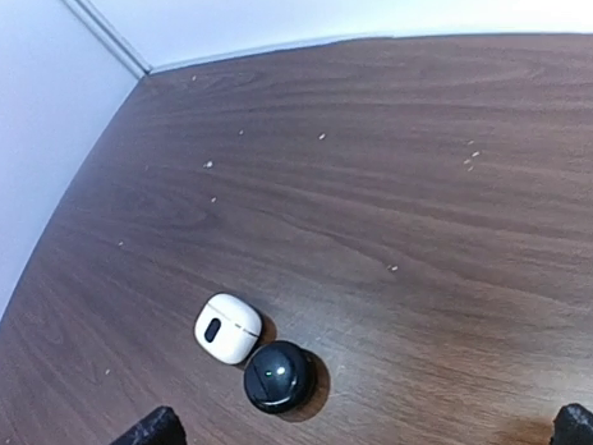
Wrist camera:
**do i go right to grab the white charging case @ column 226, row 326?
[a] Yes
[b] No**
b

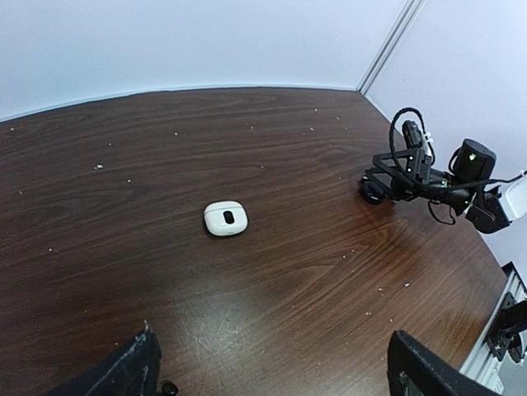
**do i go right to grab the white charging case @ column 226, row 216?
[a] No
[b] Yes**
a

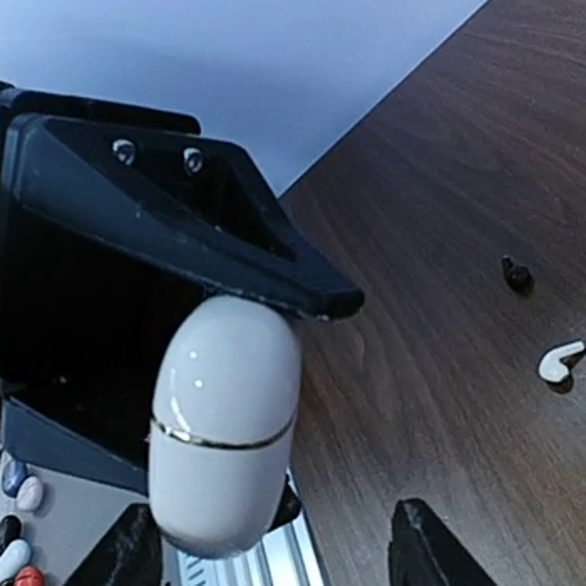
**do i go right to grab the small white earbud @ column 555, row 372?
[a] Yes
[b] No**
a

